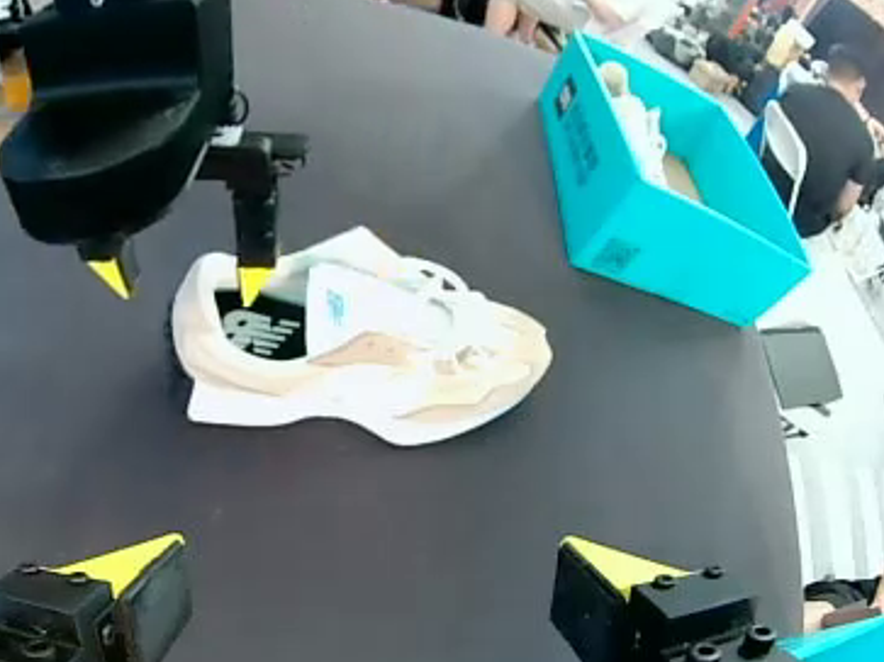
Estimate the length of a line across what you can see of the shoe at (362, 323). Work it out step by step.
Real size ≈ 13.3 cm
Endpoints: (352, 422), (373, 233)
Apparent size = √((373 − 352)² + (422 − 233)²) = 190 px
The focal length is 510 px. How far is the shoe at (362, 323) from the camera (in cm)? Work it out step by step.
Depth = focal length × real size / apparent size = 510 × 13.3 / 190 = 35.7 cm
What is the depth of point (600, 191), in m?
0.482
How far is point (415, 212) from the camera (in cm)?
50.9
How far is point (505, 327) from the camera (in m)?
0.371
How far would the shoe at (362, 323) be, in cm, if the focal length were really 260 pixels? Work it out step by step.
Depth = focal length × real size / apparent size = 260 × 13.3 / 190 = 18.2 cm
